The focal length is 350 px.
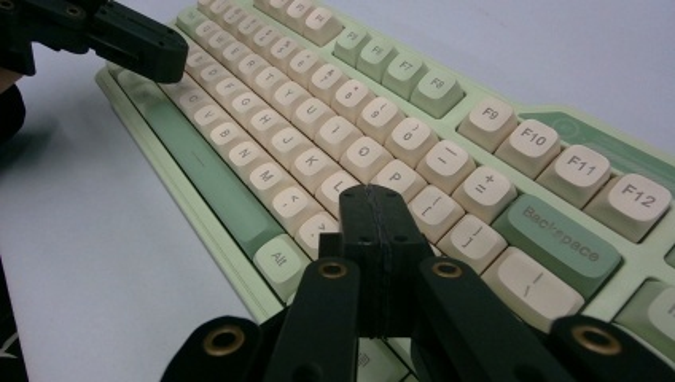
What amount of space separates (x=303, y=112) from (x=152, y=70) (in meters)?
0.08

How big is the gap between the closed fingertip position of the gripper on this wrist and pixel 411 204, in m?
0.03

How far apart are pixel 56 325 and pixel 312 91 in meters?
0.17

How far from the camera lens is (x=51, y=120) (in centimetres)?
25.2

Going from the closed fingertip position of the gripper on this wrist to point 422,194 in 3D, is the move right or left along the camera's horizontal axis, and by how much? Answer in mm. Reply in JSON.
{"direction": "right", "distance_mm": 24}

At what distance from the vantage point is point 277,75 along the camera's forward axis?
7.35 inches

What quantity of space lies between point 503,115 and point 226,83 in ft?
0.47

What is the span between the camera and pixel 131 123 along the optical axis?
201 mm

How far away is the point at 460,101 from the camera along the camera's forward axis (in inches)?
6.26

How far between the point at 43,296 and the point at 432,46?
0.26 m

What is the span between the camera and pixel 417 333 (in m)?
0.07

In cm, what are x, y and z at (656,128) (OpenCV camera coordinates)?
(15.6, -3.1, 16.8)

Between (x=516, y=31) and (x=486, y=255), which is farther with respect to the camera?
(x=516, y=31)

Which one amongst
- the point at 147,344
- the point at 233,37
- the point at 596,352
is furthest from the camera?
the point at 233,37

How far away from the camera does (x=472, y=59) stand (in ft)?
0.70

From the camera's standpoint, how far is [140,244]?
0.18m

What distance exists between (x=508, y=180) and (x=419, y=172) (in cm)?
3.4

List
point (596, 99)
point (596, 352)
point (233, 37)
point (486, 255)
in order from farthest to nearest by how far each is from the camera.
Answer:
point (233, 37)
point (596, 99)
point (486, 255)
point (596, 352)

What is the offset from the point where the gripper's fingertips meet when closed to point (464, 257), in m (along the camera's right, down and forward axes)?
(0.036, 0.017, 0.008)

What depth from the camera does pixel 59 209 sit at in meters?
0.20

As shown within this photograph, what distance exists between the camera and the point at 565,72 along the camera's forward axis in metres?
0.20

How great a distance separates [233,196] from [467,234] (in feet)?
0.32

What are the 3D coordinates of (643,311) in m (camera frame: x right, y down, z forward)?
(0.090, 0.035, 0.101)

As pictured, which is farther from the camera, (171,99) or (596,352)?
(171,99)

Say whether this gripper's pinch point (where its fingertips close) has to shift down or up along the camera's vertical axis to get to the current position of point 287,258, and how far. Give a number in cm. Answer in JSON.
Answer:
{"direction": "down", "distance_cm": 2.0}

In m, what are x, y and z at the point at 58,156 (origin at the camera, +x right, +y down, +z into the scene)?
(-0.187, -0.023, 0.230)
